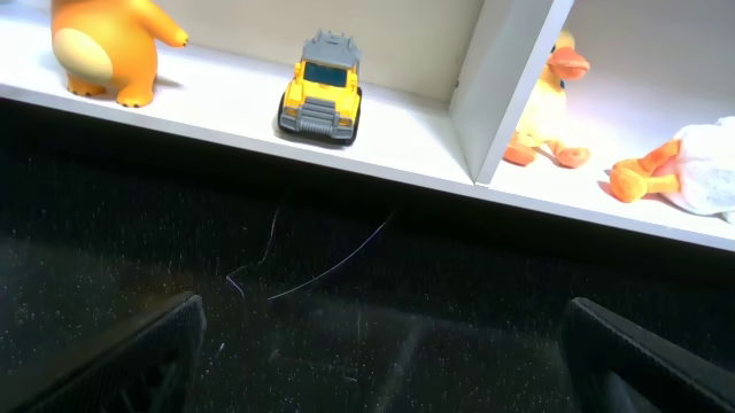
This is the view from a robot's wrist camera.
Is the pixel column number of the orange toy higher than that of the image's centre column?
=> no
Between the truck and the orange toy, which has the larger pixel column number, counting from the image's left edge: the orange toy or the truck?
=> the truck
